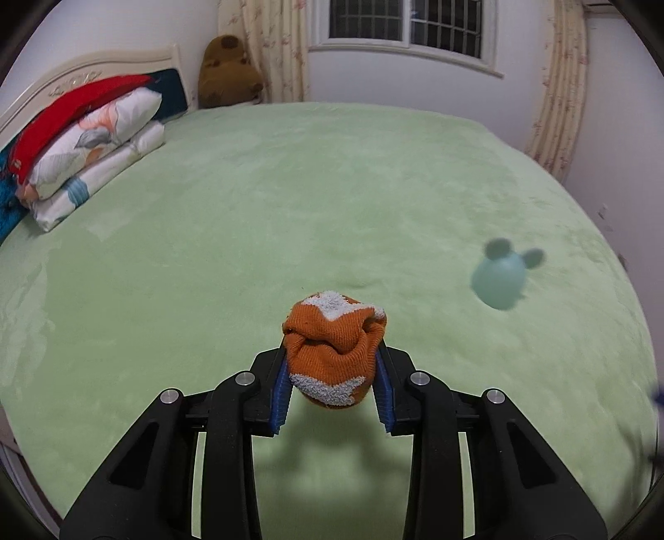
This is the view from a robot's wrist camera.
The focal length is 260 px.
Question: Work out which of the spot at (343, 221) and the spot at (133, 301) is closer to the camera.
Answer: The spot at (133, 301)

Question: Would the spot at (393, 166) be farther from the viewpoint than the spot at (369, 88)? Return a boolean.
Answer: False

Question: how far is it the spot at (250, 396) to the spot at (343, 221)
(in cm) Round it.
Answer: 29 centimetres

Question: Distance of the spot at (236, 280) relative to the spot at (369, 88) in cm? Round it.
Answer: 201 centimetres

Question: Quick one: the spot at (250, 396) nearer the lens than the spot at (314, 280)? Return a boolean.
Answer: True

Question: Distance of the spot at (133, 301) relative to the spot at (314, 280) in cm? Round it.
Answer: 22 centimetres

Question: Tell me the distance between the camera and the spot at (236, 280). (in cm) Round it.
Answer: 26 centimetres

